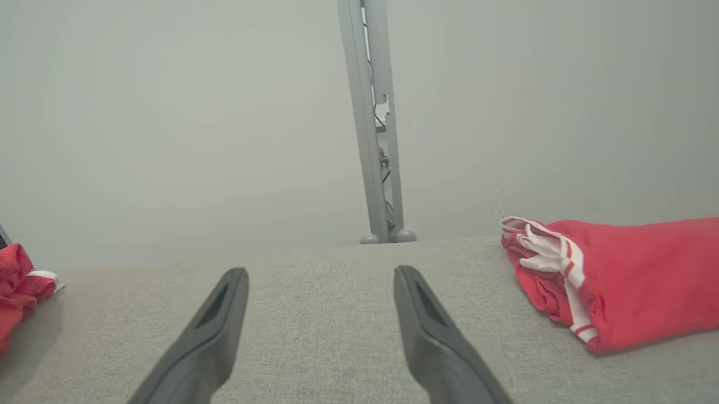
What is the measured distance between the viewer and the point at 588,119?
25.32 inches

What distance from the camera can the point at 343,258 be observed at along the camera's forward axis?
42.0 cm

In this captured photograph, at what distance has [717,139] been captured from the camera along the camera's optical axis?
0.633 meters

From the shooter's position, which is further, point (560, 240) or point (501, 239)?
point (501, 239)

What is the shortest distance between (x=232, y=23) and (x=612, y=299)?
25.75 inches

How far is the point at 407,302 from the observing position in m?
0.093

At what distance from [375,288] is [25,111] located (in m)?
0.886

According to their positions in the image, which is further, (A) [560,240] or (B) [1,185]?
(B) [1,185]

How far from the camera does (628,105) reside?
0.628 m

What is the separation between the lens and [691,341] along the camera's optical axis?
0.827ft

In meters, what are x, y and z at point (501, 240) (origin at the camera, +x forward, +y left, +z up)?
(0.405, -0.149, -0.042)

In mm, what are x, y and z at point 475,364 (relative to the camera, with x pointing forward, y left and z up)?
(74, -23, -32)

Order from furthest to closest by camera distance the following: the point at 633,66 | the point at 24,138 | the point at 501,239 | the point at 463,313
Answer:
the point at 24,138
the point at 633,66
the point at 501,239
the point at 463,313

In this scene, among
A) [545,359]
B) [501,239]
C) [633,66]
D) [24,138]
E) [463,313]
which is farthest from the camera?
[24,138]

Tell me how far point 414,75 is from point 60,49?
69.2 centimetres

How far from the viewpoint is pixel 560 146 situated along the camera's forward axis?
2.183 ft

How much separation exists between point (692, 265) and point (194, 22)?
2.406ft

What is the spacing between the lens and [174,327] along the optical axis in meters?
0.318

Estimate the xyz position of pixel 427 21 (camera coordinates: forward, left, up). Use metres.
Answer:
(0.608, -0.107, 0.289)

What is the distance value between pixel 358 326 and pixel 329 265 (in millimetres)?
123

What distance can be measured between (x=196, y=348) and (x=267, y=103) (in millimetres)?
651

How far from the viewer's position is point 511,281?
13.20 inches
